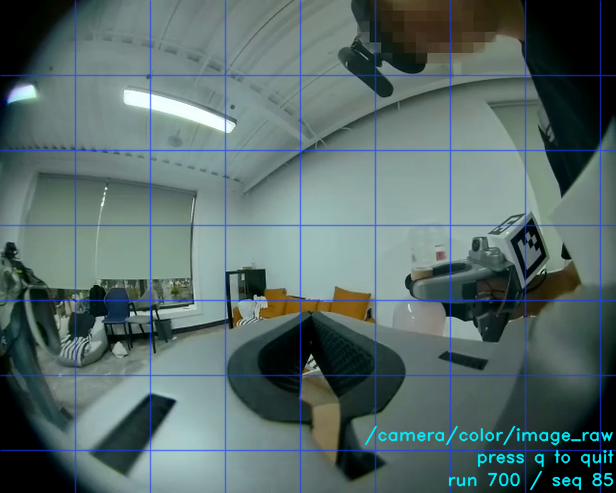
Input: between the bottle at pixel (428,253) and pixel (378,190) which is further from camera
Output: pixel (378,190)
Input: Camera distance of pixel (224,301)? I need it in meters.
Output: 2.57m
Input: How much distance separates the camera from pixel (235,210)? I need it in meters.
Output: 2.98m
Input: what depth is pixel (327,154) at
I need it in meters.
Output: 1.79m
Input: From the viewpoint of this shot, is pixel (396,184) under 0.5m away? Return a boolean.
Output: false
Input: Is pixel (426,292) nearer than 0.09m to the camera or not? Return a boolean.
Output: false
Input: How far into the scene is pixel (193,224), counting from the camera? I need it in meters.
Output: 2.33m
